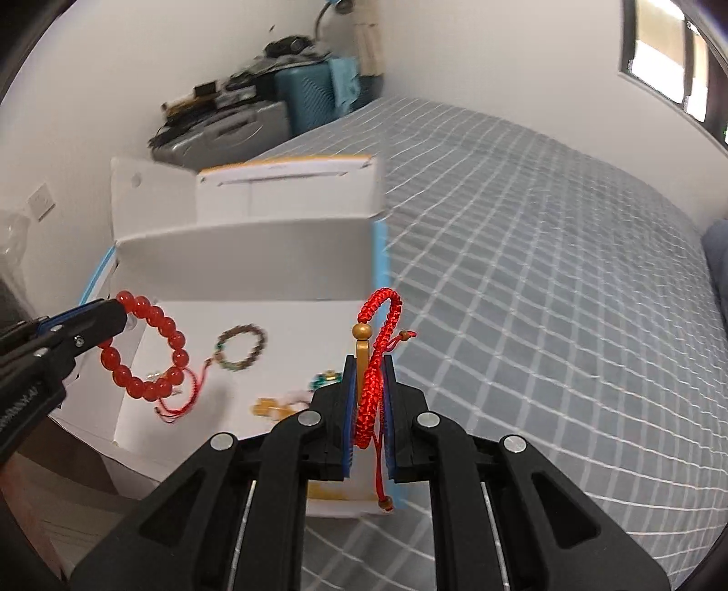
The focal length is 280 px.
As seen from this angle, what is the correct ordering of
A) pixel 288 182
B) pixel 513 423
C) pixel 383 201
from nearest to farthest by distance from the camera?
1. pixel 513 423
2. pixel 288 182
3. pixel 383 201

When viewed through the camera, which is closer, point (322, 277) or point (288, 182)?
point (322, 277)

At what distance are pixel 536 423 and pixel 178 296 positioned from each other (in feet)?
1.537

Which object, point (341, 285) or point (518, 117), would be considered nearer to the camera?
point (341, 285)

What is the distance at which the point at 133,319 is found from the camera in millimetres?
280

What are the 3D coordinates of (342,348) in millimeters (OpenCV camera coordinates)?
(-31, 56, 296)

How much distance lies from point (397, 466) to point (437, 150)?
2.714ft

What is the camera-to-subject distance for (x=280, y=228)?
0.253m

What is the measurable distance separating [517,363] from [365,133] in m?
0.825

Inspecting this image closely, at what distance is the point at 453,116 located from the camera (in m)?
0.856

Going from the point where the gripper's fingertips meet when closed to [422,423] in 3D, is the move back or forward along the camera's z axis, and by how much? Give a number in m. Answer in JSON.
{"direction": "back", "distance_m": 0.058}

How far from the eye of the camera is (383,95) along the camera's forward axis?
1.063 m

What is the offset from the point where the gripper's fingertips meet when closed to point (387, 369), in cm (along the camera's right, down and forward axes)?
(0.5, -0.8, -2.2)

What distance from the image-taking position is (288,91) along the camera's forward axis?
0.750 metres

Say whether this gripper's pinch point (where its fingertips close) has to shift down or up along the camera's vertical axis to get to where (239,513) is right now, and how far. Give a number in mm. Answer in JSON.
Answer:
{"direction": "down", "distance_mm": 18}

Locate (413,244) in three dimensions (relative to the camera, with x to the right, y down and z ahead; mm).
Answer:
(65, -80, 424)

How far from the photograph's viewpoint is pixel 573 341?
0.299 meters

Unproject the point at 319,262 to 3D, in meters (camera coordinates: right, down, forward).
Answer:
(-0.054, -0.035, 0.288)

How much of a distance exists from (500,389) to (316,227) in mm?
248

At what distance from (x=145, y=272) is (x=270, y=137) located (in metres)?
0.705

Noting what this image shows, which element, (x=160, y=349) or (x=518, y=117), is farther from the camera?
(x=518, y=117)

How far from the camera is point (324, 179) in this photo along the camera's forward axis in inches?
17.79

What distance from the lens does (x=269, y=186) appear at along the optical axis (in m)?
0.449

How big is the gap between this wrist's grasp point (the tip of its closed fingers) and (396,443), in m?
0.061

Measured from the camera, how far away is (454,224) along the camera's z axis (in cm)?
46.8

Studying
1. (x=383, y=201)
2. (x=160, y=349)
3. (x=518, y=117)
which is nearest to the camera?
(x=160, y=349)

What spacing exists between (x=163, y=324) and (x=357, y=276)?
0.205 metres
